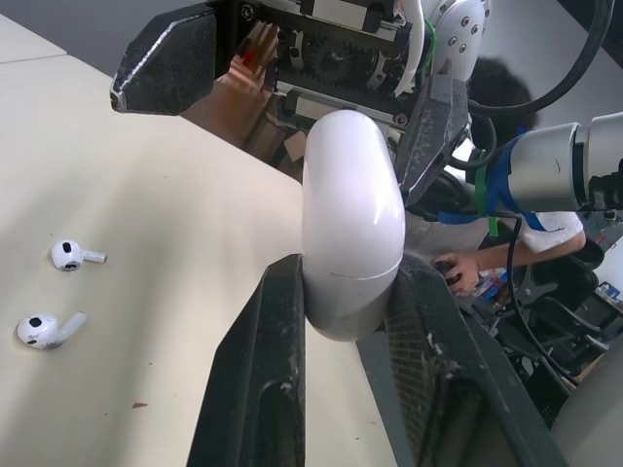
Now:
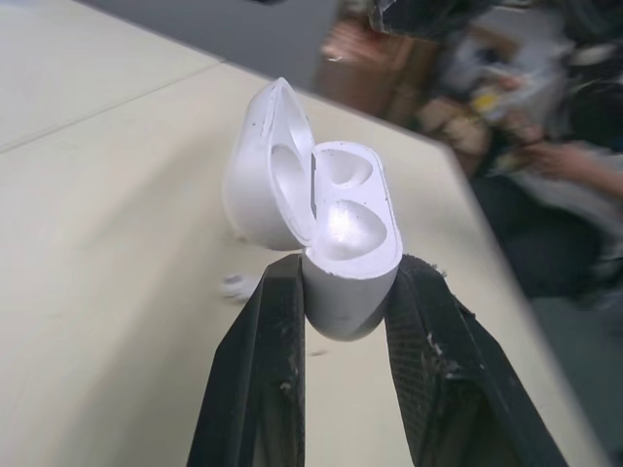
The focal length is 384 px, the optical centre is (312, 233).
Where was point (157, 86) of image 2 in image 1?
out of view
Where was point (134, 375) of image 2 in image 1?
out of view
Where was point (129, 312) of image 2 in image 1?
out of view
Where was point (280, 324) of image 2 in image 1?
on the gripper
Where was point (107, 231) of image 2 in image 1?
out of view
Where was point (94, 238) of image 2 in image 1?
out of view
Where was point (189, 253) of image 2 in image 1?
out of view
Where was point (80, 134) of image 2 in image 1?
out of view
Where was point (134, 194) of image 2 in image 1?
out of view
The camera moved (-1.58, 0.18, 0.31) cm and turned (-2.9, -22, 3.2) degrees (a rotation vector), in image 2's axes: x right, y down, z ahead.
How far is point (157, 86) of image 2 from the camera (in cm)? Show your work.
Same point in image 1: out of view, so can't triangulate
Depth ~ 41.0 cm
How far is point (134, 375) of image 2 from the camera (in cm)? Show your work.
Same point in image 1: out of view, so can't triangulate
Depth ~ 15.7 cm
